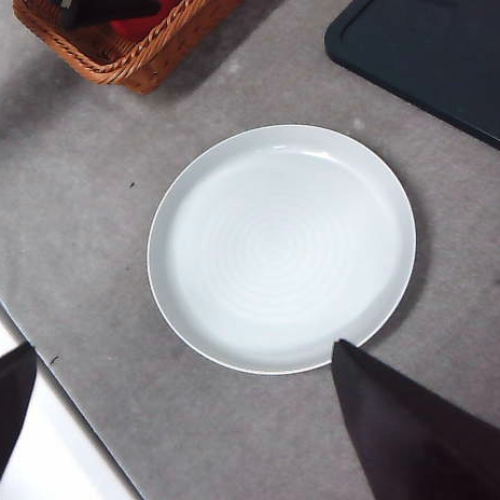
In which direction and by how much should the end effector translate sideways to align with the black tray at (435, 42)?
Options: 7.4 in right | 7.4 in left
7.4 in right
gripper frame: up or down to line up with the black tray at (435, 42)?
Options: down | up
up
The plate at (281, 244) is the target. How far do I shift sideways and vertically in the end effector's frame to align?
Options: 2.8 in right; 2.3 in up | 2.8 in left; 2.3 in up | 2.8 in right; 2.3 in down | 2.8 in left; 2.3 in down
2.8 in right; 2.3 in down
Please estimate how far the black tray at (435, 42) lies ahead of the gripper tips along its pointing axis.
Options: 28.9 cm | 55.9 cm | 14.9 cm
28.9 cm
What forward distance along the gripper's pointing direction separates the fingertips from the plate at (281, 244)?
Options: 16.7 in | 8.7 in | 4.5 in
8.7 in
